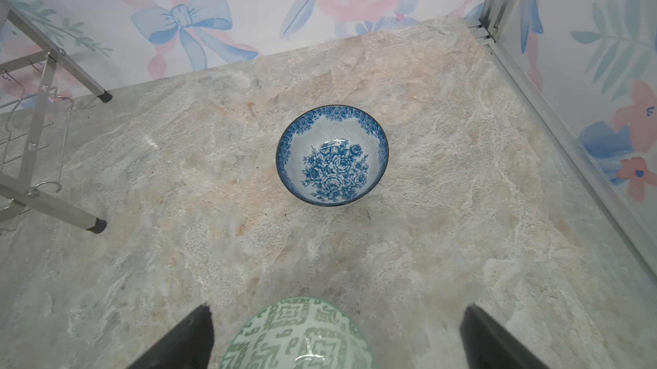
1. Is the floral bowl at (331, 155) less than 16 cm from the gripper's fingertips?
no
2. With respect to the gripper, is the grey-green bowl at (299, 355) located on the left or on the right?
Left, judging by the image.
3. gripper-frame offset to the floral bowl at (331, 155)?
You'd move 0.4 cm left, 4.2 cm down and 23.6 cm forward.
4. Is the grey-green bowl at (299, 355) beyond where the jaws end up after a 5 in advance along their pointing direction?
no
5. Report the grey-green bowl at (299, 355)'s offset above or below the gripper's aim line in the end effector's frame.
Move 15.4 cm down.
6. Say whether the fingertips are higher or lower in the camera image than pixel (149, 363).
In the camera image, the fingertips appear higher than pixel (149, 363).
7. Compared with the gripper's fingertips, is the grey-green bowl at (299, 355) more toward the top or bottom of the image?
The grey-green bowl at (299, 355) is closer to the bottom edge than the gripper's fingertips.
